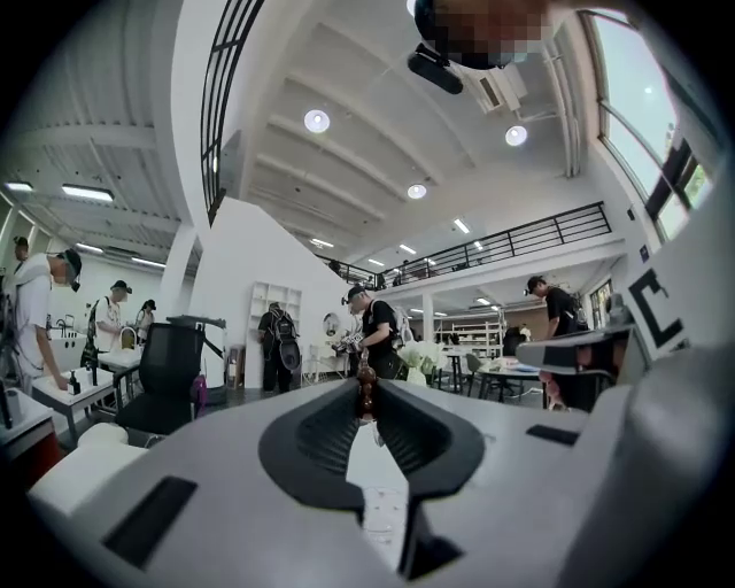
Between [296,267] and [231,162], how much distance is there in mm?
4197

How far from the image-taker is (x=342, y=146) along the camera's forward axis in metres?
4.675

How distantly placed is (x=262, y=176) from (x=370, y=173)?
420.4cm

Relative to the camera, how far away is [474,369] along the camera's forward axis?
7.306 feet

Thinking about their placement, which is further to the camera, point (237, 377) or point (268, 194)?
point (268, 194)

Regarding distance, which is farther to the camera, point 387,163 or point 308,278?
point 387,163

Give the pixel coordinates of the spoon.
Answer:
[365, 396]

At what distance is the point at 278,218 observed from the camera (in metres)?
8.000

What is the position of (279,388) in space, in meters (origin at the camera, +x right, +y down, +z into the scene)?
(-1.578, 1.741, 2.735)

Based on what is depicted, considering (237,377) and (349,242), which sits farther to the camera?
(349,242)

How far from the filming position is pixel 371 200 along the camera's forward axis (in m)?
7.208

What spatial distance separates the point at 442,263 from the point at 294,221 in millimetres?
7448

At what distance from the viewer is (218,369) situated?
5.856 feet

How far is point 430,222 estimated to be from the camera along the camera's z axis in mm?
6675

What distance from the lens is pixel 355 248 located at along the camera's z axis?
34.003ft

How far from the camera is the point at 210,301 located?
273.9 cm

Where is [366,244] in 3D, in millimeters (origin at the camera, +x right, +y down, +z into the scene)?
(24, -2790, 9581)

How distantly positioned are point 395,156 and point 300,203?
4549mm
